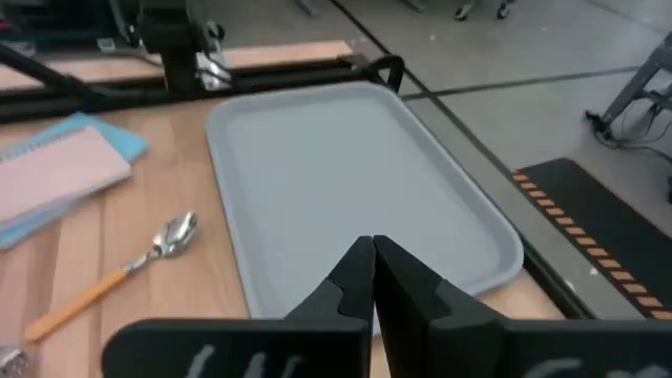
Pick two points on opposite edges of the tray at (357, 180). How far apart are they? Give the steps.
Real size ≈ 34.6 cm
Edge pixels: (225, 210), (472, 181)
Size in pixels = sqrt((472 - 225)^2 + (210 - 181)^2) = 249 px
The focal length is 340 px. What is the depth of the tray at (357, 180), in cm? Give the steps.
Depth = focal length * real size / size in pixels = 340 * 34.6 / 249 = 47.2 cm
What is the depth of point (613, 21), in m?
3.759
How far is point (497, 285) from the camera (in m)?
0.390
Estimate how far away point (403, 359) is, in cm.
7.4
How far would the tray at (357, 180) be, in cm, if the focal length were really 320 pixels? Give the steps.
Depth = focal length * real size / size in pixels = 320 * 34.6 / 249 = 44.5 cm
